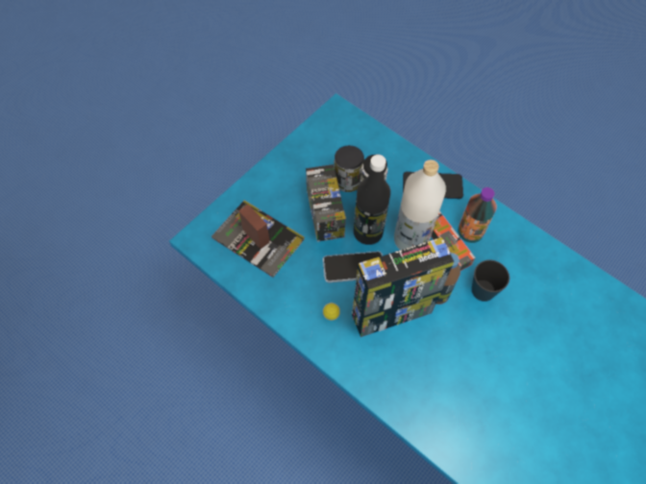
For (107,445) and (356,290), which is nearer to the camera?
(356,290)

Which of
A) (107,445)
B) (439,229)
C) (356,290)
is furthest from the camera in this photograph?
(107,445)

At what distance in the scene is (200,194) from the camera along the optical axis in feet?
8.116

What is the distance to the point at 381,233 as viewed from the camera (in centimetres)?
147.7

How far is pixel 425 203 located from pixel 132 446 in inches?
52.92

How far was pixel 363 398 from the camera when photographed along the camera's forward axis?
1322 mm

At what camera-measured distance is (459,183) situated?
157.9 centimetres

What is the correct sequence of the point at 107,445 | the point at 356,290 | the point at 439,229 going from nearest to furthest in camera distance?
the point at 356,290 → the point at 439,229 → the point at 107,445

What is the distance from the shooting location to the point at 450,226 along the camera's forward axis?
1.485 meters

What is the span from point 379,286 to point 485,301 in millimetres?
394

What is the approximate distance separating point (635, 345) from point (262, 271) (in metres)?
0.888

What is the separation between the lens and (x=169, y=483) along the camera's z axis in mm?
1954

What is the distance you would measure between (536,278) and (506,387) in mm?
288

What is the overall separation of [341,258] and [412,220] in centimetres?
21.6

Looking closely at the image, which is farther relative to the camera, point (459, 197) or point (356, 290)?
point (459, 197)

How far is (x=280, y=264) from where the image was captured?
1.465 metres

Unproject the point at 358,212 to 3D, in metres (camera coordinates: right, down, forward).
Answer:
(0.082, -0.068, 1.402)

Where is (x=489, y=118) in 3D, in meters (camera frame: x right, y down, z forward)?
(0.741, -0.548, 2.668)

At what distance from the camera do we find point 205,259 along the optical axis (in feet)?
4.860

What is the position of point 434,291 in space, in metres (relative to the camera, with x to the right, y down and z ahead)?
(0.237, 0.106, 1.285)

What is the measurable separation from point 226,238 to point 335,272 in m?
0.284

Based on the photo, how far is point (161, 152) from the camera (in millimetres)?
2573
